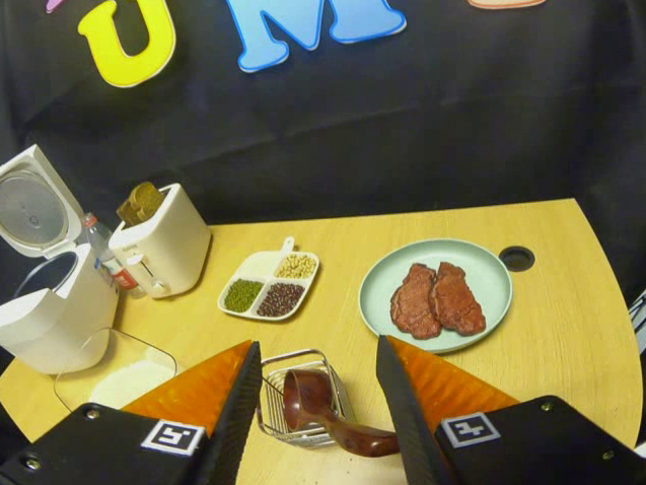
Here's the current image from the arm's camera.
Depth estimate for the white toaster at [162, 248], please.
Answer:
The camera sees the white toaster at [162, 248] at a depth of 517 mm.
How much farther off is the point at [299, 69] than the pale green plate at [492, 287]?
Answer:
Along the viewing axis, the point at [299, 69] lies beyond the pale green plate at [492, 287] by 149 mm.
Which of these is closer to the viewer: the point at [128, 58] or the white rice cooker at [52, 320]?
Answer:
Comparing the point at [128, 58] with the white rice cooker at [52, 320], the nearer to the camera is the white rice cooker at [52, 320].
Need depth of the point at [82, 20] from the camera.
Answer:
From where the picture was taken, the point at [82, 20] is about 457 mm away.
From where this photo was taken, how far away is the point at [397, 321]?
Answer:
The point at [397, 321] is at a depth of 388 mm.
Tell me which of the point at [227, 78] and the point at [206, 218] sits nearer to the lens.
Answer:
Out of the point at [227, 78] and the point at [206, 218], closest to the camera is the point at [227, 78].
Camera distance of the point at [568, 78]?
Answer:
The point at [568, 78] is at a depth of 384 mm.
